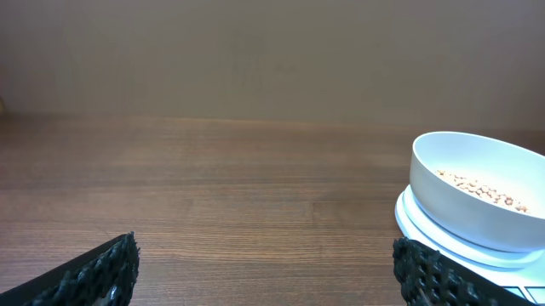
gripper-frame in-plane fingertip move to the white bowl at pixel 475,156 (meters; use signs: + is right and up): [0.27, -0.09]
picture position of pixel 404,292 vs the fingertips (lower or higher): lower
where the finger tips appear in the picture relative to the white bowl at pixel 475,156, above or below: below
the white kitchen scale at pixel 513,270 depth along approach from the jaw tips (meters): 0.12
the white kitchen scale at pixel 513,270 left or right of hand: right
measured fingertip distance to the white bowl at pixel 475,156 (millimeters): 386
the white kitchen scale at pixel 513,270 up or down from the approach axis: down
